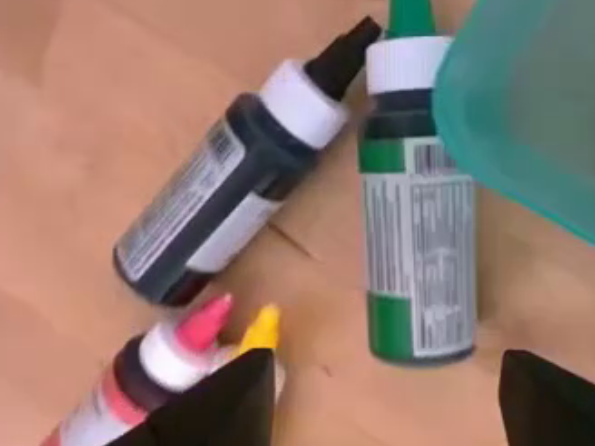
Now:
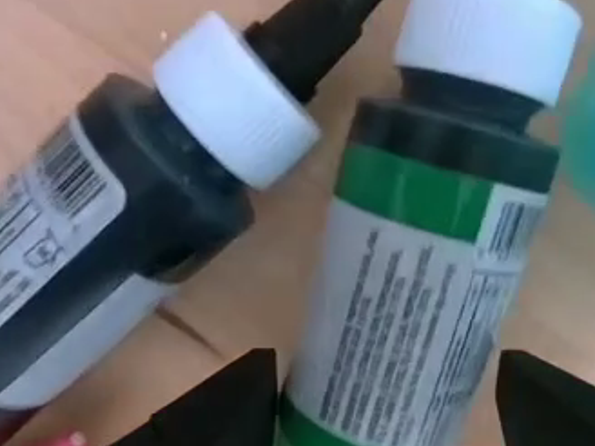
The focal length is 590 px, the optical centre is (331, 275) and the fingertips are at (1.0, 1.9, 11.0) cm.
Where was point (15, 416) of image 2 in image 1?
[200, 276]
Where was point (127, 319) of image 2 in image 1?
[252, 223]
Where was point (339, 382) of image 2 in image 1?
[371, 263]
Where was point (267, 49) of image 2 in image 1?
[315, 74]
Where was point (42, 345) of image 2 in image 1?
[208, 232]
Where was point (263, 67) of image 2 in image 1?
[313, 84]
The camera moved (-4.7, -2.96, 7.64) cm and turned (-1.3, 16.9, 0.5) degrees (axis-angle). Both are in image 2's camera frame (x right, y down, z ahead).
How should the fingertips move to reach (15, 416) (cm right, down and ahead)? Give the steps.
Match in image 1: (200, 276)
Lens distortion: small
Without the rotation = (200, 276) rotated by (1.3, -16.9, -0.5) degrees = (-2, 264)
Disparity in y = 264 − 416 = -152 px
Pixels from centre = 264 − 275 = -11 px
Depth = (focal length × move down − pixels from centre × move ahead) / disparity = (590 × (-2.96) − (-11) × 7.64) / (-152) = (-1746.4 − (-84.04)) / (-152) = -1662.36 / (-152) = 10.9 cm
Right of the camera = (x − centre x) × depth / focal length = (15 − 331) × 10.9 / 590 = -5.8 cm
Down from the camera = (y − centre y) × depth / focal length = (416 − 275) × 10.9 / 590 = 2.6 cm
From the fingertips = (right, down, depth) − fingertips = (-5.8, 2.6, 10.9) − (1.0, 1.9, 11.0) = (-6.8, 0.7, -0.1) cm
Between the fingers? no
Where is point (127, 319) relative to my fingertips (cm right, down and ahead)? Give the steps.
Match in image 1: (252, 223)
Lens distortion: small
Without the rotation = (252, 223) rotated by (1.3, -16.9, -0.5) degrees = (61, 206)
Disparity in y = 206 − 319 = -113 px
Pixels from centre = 206 − 275 = -69 px
Depth = (focal length × move down − pixels from centre × move ahead) / disparity = (590 × (-2.96) − (-69) × 7.64) / (-113) = (-1746.4 − (-527.16)) / (-113) = -1219.24 / (-113) = 10.8 cm
Right of the camera = (x − centre x) × depth / focal length = (127 − 331) × 10.8 / 590 = -3.7 cm
Down from the camera = (y − centre y) × depth / focal length = (319 − 275) × 10.8 / 590 = 0.8 cm
From the fingertips = (right, down, depth) − fingertips = (-3.7, 0.8, 10.8) − (1.0, 1.9, 11.0) = (-4.7, -1.1, -0.2) cm
Between the fingers? maybe
